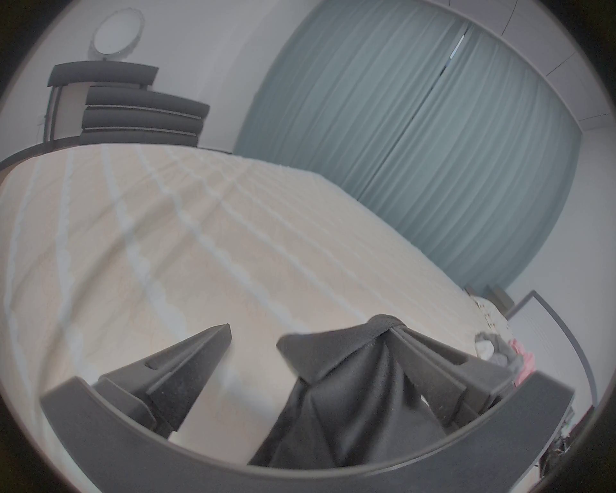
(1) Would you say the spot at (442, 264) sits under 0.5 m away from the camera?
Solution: No
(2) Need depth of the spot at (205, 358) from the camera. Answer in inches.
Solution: 2.5 in
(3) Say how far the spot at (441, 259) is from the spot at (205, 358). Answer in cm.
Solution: 164.5 cm
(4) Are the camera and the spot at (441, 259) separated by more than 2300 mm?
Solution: No
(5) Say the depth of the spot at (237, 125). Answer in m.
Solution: 1.623 m
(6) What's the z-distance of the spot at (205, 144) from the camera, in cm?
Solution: 152.9 cm
